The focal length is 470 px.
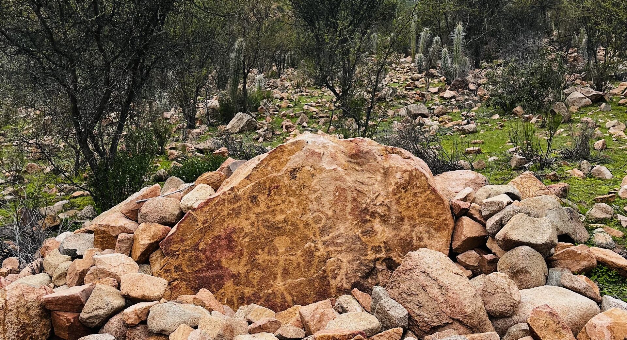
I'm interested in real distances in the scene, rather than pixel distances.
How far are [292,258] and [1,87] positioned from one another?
5710mm

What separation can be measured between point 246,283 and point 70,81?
443 centimetres

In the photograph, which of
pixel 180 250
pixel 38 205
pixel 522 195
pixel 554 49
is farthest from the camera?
pixel 554 49

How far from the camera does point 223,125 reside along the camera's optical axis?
12242mm

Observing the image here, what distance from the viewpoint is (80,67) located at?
6664 millimetres

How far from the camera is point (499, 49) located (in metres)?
18.7

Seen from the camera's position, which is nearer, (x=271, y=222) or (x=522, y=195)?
(x=271, y=222)

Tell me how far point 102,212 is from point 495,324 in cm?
511

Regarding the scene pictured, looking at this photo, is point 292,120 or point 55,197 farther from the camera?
point 292,120

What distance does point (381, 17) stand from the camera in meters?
16.0

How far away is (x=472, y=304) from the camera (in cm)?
274

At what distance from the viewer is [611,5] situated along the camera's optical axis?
1209 cm

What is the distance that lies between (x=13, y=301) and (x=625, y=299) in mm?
3868

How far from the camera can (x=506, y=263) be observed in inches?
129

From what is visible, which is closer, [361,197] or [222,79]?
[361,197]

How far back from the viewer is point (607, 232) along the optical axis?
387 centimetres

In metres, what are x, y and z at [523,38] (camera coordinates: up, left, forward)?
(4.79, -7.64, 17.00)

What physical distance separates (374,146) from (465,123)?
264 inches

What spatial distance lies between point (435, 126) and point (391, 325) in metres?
7.44

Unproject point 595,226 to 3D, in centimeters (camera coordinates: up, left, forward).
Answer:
(-48, -241, 400)

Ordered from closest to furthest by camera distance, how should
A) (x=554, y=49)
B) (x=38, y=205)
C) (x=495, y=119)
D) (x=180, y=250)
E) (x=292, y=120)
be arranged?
(x=180, y=250) → (x=38, y=205) → (x=495, y=119) → (x=292, y=120) → (x=554, y=49)

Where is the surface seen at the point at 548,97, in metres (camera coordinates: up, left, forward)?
(1.59, -5.16, 10.29)

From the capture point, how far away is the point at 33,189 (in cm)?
765
